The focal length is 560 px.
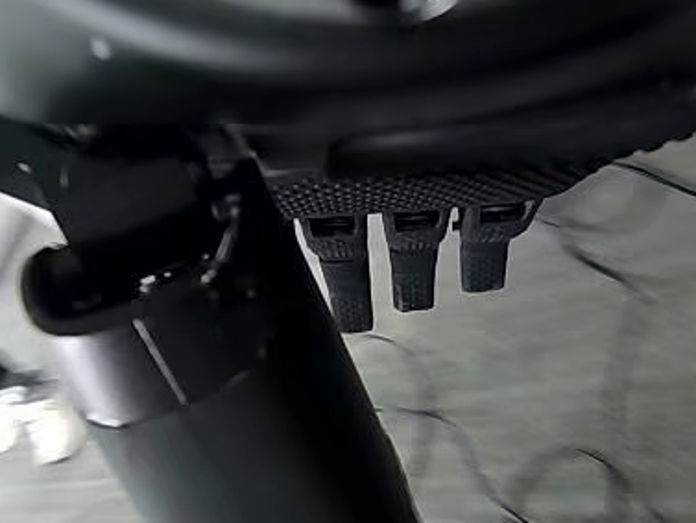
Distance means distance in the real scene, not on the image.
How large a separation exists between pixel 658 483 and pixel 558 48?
67.1 centimetres

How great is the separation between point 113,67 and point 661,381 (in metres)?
0.72

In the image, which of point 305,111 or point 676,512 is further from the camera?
point 676,512

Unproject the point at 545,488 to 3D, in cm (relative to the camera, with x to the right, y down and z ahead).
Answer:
(24.5, 28.0, 65.4)

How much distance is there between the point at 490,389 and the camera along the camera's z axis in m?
0.79

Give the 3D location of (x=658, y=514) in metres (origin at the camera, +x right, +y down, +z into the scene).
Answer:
(0.333, 0.270, 0.565)

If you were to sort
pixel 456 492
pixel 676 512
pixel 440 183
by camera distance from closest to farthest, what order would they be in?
pixel 440 183 → pixel 676 512 → pixel 456 492

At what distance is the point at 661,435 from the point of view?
1.997 feet

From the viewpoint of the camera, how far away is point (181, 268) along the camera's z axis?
61 millimetres

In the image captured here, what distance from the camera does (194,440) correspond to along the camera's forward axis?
0.06 meters

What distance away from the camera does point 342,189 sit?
3.31 inches

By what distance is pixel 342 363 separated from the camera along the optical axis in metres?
0.07

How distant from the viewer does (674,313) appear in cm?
67.8

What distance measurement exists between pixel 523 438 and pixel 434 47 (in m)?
0.74

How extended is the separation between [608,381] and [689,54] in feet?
2.34

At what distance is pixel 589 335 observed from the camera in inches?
28.86

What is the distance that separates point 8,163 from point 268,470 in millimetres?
44

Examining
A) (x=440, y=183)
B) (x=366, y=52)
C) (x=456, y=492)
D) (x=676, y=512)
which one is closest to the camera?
(x=366, y=52)

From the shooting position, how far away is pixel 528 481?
67.2 cm

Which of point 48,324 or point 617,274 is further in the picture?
point 617,274

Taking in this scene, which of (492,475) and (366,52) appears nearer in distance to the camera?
(366,52)

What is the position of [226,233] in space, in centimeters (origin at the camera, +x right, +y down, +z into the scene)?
(-1.3, -0.3, 6.2)

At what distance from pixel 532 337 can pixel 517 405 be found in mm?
104
